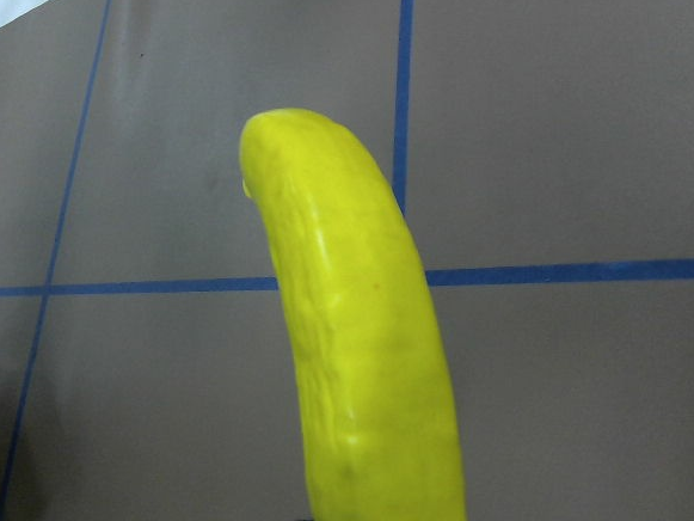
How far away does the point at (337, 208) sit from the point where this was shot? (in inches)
5 in

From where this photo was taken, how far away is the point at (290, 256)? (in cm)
12 cm

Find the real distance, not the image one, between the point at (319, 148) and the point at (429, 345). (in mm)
52 mm

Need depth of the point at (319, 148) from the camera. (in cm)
13 cm

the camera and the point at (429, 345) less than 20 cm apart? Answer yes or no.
Yes

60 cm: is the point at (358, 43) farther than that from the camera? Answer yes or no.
No

